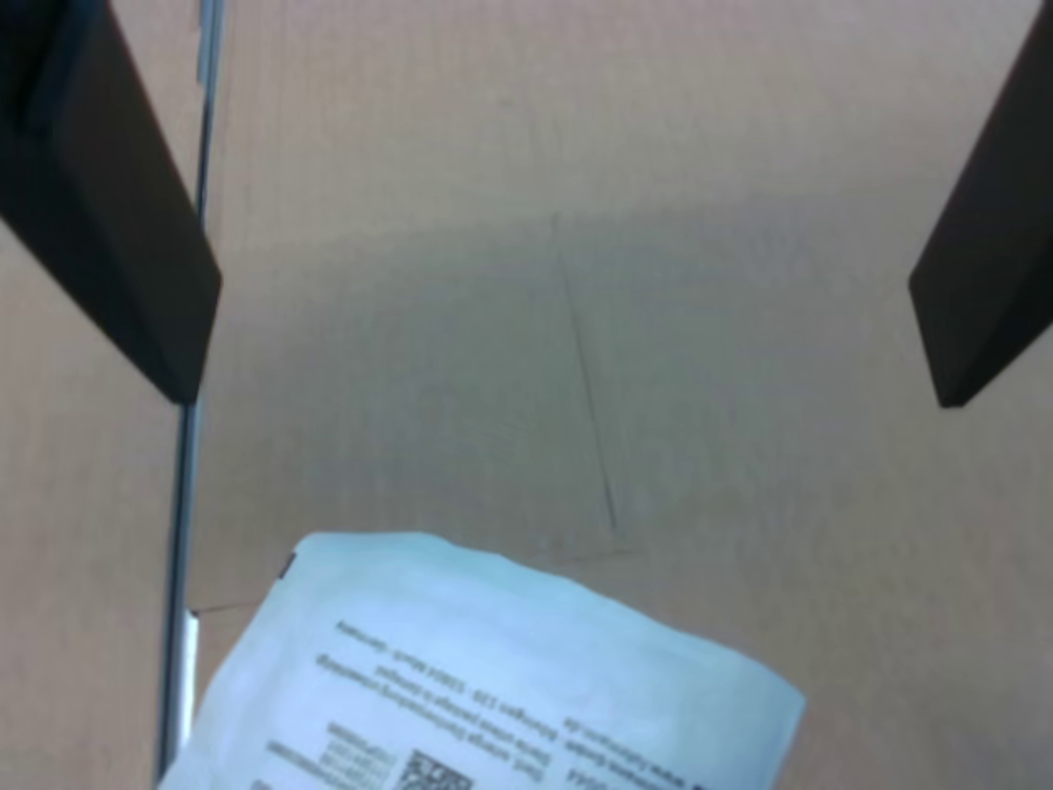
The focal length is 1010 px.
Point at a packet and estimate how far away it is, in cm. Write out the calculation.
Location: (494, 675)
Opposite edges: (222, 661), (757, 661)
Size in the image = 757 − 222 = 535 px
True size ≈ 6.9 cm
Depth = focal length × true size ÷ size in the image = 1010 × 6.9 ÷ 535 = 13.0 cm
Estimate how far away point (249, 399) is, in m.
0.193
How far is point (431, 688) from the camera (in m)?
0.128
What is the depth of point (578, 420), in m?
0.189
